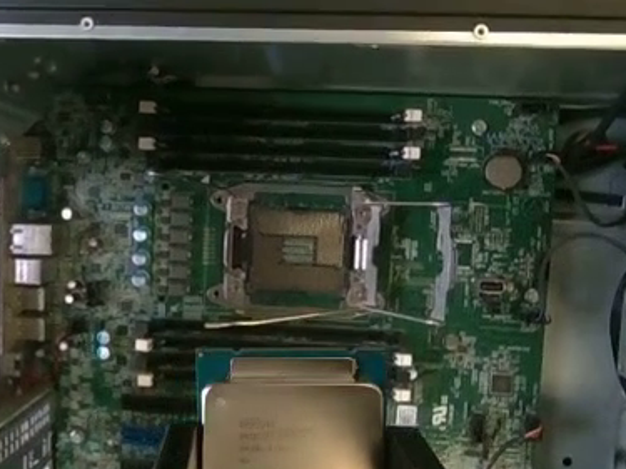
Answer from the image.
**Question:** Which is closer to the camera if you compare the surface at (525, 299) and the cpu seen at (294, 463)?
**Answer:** Depth-wise, of the surface at (525, 299) and the cpu seen at (294, 463), the nearer is the cpu seen at (294, 463).

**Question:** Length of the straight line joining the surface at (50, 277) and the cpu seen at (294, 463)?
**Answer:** Going straight from the surface at (50, 277) to the cpu seen at (294, 463) covers 27.9 centimeters.

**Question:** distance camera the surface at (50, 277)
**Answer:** Looking through the camera, the surface at (50, 277) is about 36.9 centimeters away.

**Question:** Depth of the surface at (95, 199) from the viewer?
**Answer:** The camera sees the surface at (95, 199) at a depth of 38.1 centimeters.

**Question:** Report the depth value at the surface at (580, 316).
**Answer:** From the viewpoint of this photo, the surface at (580, 316) is 40.7 centimeters away.

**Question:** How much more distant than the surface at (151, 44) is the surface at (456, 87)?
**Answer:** Behind the surface at (151, 44), at a greater camera distance, sits the surface at (456, 87), by 11.8 centimeters.

